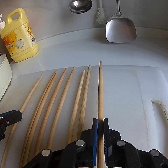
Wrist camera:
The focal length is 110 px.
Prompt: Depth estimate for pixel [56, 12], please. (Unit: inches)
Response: approximately 13.4in

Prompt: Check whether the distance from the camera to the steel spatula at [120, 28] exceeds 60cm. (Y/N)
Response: N

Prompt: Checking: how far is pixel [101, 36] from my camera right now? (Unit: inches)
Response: approximately 14.8in

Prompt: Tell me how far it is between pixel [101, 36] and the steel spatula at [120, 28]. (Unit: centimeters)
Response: approximately 10.3cm

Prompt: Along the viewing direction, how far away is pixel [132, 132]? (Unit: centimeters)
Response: approximately 11.8cm

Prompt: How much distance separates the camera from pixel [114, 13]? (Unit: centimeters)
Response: approximately 31.5cm

